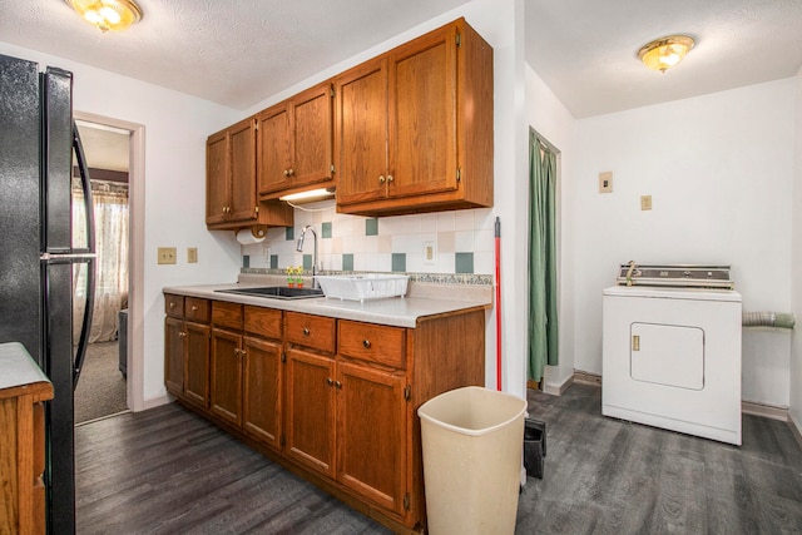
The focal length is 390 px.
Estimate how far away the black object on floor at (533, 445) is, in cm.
195.8
